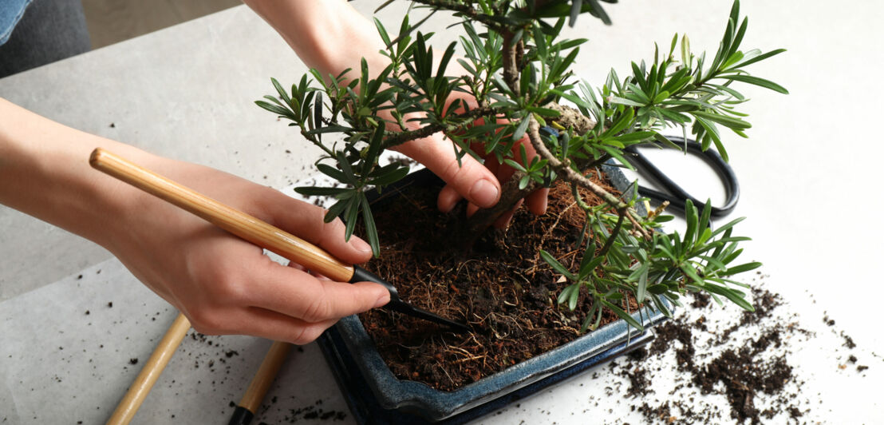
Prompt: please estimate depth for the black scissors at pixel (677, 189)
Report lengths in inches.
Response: Estimated at 18.1 inches.

